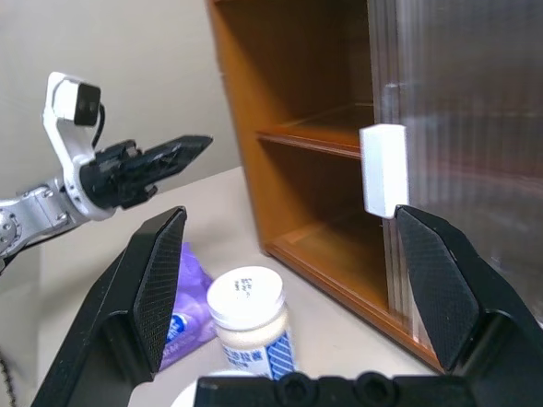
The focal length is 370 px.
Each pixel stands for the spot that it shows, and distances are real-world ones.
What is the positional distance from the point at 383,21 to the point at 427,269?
0.171 meters

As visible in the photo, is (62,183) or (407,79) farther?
(62,183)

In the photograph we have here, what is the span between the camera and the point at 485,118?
183mm

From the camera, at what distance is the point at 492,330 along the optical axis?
6.9 centimetres

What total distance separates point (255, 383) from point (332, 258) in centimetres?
34.9

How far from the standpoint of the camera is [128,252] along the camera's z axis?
82 mm

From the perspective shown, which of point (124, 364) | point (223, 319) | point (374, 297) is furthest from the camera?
point (374, 297)

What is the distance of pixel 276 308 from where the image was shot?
25.2 cm

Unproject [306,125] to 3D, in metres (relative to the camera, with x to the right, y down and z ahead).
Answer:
(0.037, -0.083, 0.386)

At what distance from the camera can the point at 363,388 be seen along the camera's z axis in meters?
0.062

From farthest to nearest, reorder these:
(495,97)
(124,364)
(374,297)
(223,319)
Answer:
(374,297) → (223,319) → (495,97) → (124,364)

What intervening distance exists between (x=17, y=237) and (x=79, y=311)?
1.102ft

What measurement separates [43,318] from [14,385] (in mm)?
764

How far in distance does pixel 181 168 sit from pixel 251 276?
0.118 meters

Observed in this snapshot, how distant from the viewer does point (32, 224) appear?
0.336 m

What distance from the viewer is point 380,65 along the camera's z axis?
0.220 m

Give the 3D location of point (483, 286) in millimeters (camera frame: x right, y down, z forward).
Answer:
(42, 16, 72)

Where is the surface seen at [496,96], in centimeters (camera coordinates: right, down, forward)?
(10.8, -5.2, 17.6)

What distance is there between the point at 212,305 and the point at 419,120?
18.0cm

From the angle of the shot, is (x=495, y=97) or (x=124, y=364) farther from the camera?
(x=495, y=97)

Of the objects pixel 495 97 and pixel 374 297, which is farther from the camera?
pixel 374 297

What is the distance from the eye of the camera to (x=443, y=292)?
8.1 cm

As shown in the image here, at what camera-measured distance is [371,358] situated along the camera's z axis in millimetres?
298
